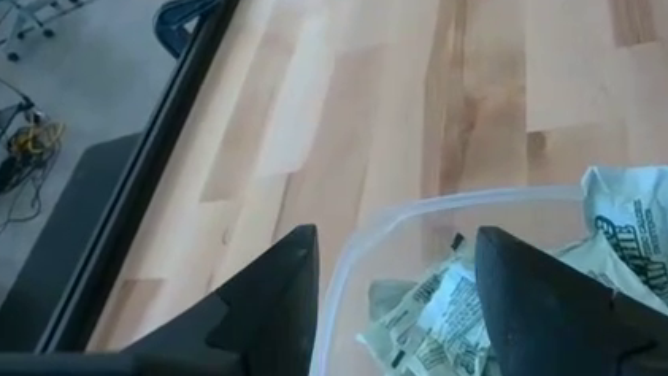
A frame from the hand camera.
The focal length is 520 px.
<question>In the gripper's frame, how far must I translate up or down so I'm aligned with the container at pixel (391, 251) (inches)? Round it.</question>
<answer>down: 3</answer>
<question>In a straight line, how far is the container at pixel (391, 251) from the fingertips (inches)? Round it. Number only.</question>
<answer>6</answer>
